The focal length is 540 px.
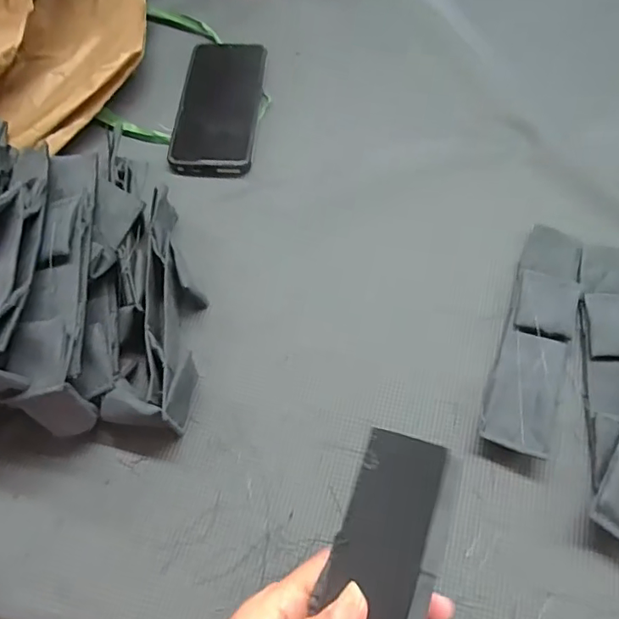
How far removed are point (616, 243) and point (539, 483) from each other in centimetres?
22.4

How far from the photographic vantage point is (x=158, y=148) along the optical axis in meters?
0.511

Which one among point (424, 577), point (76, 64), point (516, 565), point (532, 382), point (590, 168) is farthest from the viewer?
point (76, 64)

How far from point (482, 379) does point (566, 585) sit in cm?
14.3

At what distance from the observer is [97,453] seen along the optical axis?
0.383 metres

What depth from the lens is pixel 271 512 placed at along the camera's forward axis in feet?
1.201

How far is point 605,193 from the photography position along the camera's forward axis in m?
0.484

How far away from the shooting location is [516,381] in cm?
39.2

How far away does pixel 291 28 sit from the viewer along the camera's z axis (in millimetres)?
588

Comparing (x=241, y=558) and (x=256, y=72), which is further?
(x=256, y=72)

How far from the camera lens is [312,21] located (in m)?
0.592

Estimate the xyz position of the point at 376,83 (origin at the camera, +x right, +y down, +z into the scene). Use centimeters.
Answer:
(6.9, -23.5, 55.9)

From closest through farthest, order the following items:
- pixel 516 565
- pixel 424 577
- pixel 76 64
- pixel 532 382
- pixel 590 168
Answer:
pixel 424 577 < pixel 516 565 < pixel 532 382 < pixel 590 168 < pixel 76 64

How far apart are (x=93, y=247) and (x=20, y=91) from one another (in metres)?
0.269

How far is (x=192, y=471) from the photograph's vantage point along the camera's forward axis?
378 mm

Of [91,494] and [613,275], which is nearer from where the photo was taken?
[91,494]

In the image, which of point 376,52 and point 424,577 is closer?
point 424,577

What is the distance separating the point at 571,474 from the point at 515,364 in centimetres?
8.4

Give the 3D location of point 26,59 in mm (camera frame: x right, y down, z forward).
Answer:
(-297, -262, 564)

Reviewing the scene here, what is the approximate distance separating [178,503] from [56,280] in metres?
0.175

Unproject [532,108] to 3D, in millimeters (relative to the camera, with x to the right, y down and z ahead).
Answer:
(223, -202, 537)

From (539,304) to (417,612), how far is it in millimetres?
269

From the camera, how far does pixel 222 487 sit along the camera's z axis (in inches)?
14.73
